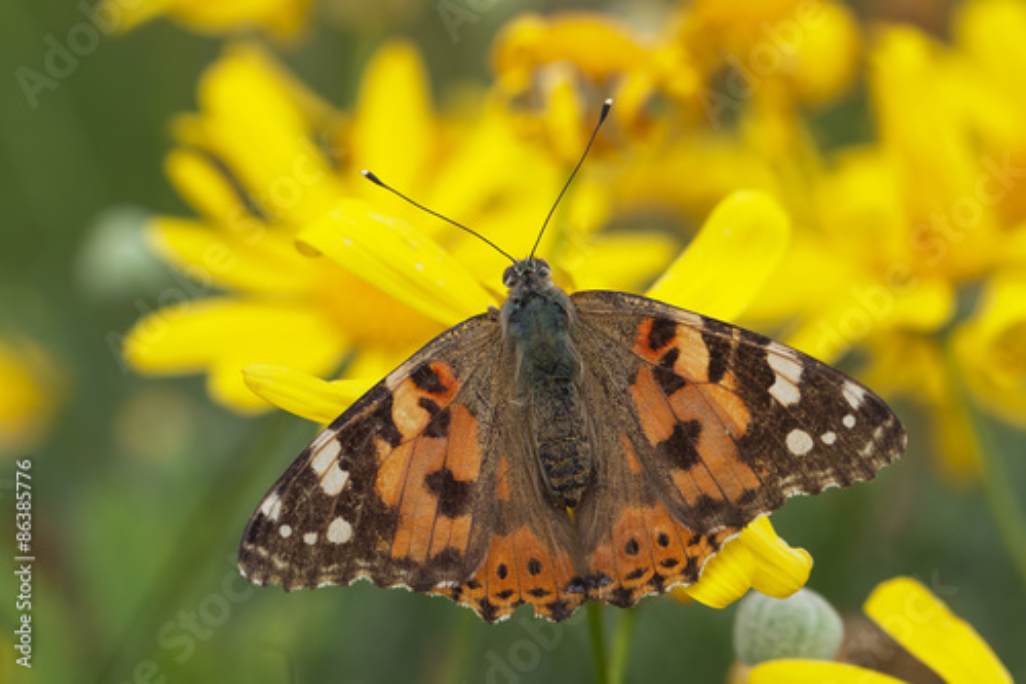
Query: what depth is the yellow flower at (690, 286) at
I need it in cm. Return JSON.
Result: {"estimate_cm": 19.5}
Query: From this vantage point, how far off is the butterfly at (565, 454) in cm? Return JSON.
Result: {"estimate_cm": 18.0}
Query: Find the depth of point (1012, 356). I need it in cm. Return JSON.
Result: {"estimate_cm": 21.2}
